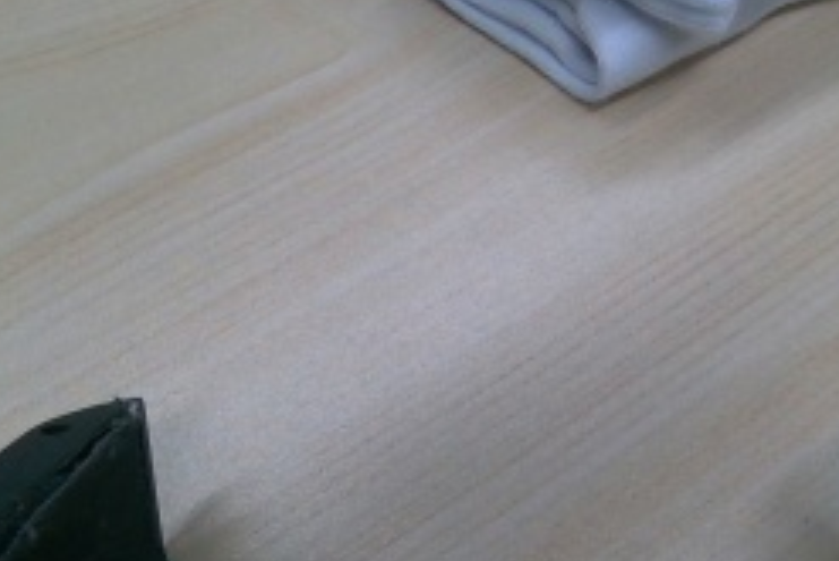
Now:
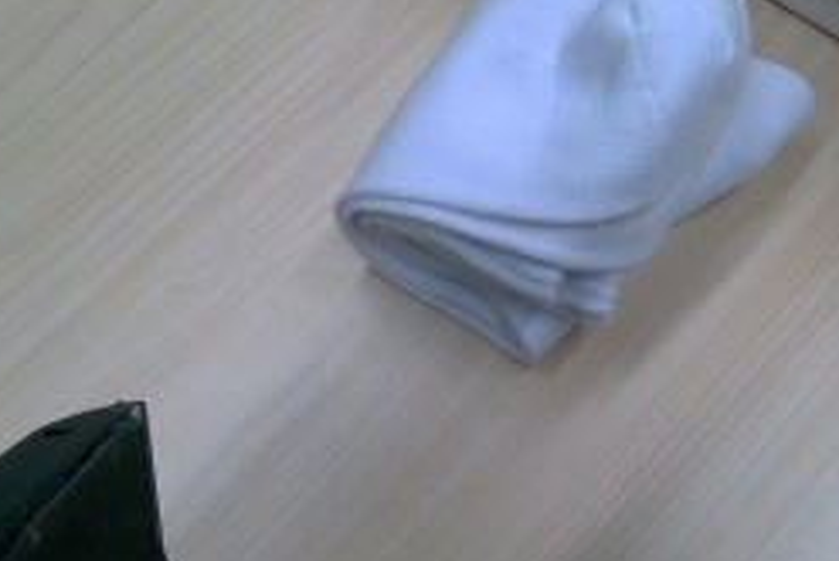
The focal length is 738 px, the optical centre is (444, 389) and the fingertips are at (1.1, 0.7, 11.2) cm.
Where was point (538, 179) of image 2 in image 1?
out of view
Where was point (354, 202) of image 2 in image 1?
out of view
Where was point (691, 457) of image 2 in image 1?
[802, 246]
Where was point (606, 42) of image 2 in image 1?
out of view
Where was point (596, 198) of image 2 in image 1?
out of view
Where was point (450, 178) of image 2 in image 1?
out of view
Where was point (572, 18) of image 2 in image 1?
out of view
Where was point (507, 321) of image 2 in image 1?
[584, 35]
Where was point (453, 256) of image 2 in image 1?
out of view
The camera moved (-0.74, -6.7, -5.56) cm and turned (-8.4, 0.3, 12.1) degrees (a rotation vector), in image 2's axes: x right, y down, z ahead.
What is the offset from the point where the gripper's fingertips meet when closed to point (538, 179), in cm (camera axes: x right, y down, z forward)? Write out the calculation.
In image 1: out of view, so can't triangulate
Depth by eye ≈ 14.9 cm
Right of the camera = (x − centre x) × depth / focal length = (538 − 444) × 14.9 / 738 = 1.9 cm
Down from the camera = (y − centre y) × depth / focal length = (179 − 389) × 14.9 / 738 = -4.2 cm
Offset = (right, down, depth) − fingertips = (1.9, -4.2, 14.9) − (1.1, 0.7, 11.2) = (0.8, -4.9, 3.7) cm
Between the fingers? no
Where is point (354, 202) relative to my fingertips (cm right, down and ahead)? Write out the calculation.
In image 1: out of view, so can't triangulate
Depth by eye ≈ 16.1 cm
Right of the camera = (x − centre x) × depth / focal length = (354 − 444) × 16.1 / 738 = -2.0 cm
Down from the camera = (y − centre y) × depth / focal length = (202 − 389) × 16.1 / 738 = -4.1 cm
Offset = (right, down, depth) − fingertips = (-2.0, -4.1, 16.1) − (1.1, 0.7, 11.2) = (-3.1, -4.8, 4.9) cm
Between the fingers? no
